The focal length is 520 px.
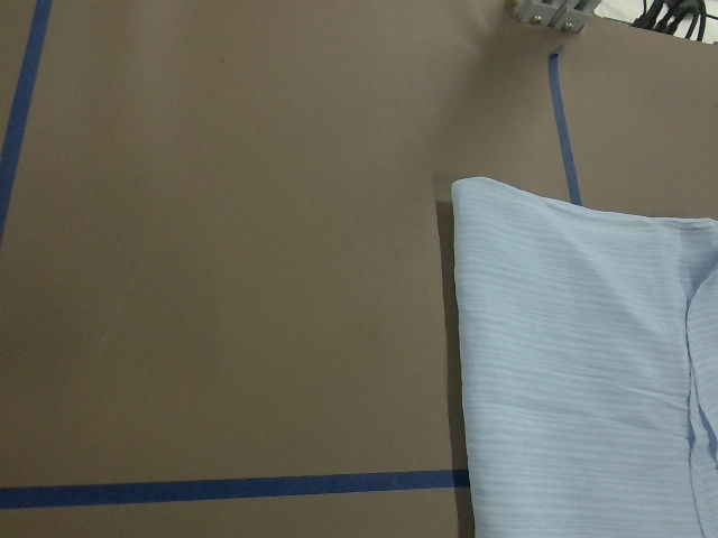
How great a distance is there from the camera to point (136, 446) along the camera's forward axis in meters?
0.28

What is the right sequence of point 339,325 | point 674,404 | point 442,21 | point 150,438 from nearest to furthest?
point 150,438, point 339,325, point 674,404, point 442,21

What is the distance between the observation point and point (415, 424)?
0.32m

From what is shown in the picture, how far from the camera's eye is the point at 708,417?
37.5cm

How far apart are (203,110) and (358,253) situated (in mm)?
143

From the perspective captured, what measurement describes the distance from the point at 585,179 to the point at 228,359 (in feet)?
1.01

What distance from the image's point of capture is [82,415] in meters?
0.27

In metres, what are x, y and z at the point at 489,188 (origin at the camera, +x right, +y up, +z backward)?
(0.095, 0.061, -0.379)

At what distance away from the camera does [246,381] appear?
30.1 cm

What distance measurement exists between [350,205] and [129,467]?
205mm

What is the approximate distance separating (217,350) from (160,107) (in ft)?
0.55

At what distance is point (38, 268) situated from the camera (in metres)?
0.29

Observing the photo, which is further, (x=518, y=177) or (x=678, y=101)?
(x=678, y=101)

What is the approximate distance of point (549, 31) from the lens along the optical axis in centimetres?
46.7

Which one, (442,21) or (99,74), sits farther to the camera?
(442,21)

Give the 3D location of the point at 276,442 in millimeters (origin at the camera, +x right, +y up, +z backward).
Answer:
(-47, -96, -294)

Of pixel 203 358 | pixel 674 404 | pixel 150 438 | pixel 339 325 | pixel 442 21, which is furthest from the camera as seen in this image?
pixel 442 21

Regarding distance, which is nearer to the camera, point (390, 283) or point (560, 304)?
point (390, 283)

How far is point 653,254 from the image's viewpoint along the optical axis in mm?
413

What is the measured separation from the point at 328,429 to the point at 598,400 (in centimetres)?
18.9

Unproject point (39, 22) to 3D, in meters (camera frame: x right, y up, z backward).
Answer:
(-0.213, 0.166, -0.344)

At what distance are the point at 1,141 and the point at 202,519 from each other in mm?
250

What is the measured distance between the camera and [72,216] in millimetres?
307
